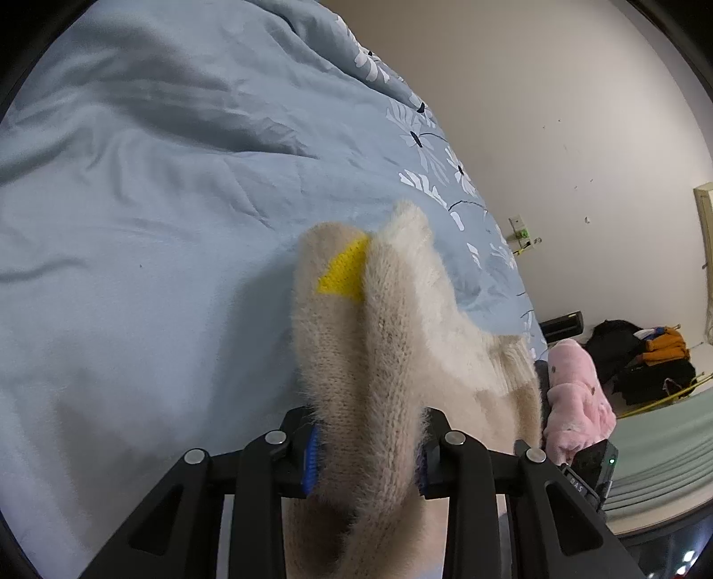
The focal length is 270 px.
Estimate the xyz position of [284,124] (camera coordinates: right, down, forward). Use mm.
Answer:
(-70, -174, 204)

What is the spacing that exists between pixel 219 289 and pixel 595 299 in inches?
82.07

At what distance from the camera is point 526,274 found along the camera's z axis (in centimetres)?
161.0

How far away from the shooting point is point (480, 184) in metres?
1.52

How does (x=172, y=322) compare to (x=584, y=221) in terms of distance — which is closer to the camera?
(x=172, y=322)

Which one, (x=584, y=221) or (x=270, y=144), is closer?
(x=270, y=144)

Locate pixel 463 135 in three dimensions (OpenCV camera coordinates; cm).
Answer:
(66.5, -113.8, 140.7)

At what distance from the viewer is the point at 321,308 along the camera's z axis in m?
0.11

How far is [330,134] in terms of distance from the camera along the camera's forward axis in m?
0.31

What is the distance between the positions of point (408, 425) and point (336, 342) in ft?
0.13

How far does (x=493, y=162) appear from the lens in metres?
1.40

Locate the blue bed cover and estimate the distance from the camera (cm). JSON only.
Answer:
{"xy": [134, 250], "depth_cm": 13.2}

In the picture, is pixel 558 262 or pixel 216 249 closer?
pixel 216 249

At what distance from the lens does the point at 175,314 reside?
14.6cm

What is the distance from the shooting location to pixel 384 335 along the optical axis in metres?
0.09

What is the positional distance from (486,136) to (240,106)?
175.2 centimetres

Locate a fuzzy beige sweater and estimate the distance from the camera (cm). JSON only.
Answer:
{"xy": [383, 339], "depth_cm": 9.3}

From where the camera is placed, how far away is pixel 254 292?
0.19 m

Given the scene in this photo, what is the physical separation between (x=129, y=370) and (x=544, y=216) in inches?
76.13
